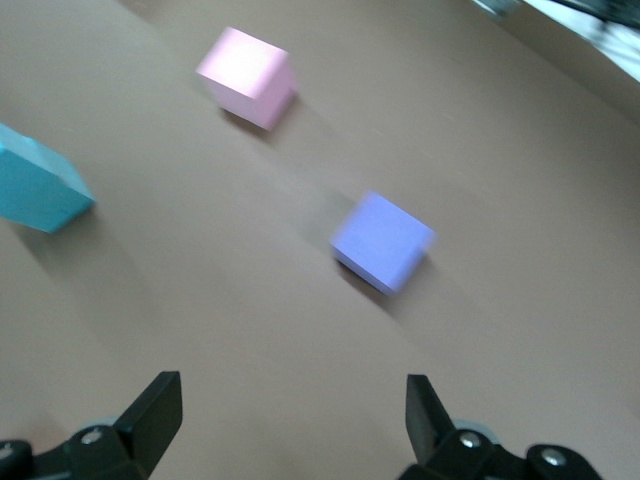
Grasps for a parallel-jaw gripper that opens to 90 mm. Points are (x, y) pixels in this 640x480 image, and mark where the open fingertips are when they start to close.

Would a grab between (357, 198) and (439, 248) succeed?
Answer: Yes

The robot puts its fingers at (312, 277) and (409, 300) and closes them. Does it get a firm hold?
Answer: No

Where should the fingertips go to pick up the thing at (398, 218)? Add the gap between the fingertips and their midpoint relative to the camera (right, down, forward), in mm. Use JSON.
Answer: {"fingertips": [[343, 221], [418, 274]], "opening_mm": 84, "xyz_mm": [53, 5, 355]}

